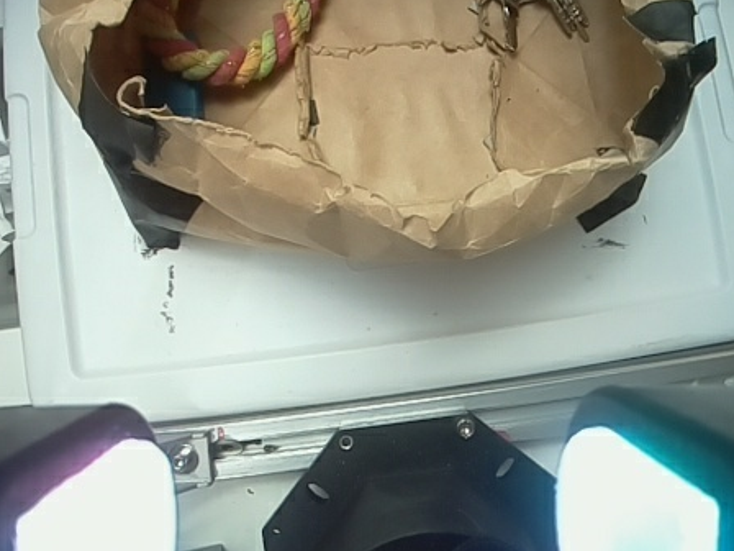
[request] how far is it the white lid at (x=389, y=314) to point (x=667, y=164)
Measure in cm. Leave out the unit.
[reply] 17.1
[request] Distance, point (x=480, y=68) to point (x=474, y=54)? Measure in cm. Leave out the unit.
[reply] 0.8
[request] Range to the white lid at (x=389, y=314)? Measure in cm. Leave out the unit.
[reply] 28.5
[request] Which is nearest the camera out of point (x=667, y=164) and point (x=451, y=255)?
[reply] point (x=451, y=255)
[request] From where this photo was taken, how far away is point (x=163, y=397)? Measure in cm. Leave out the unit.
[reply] 28.5
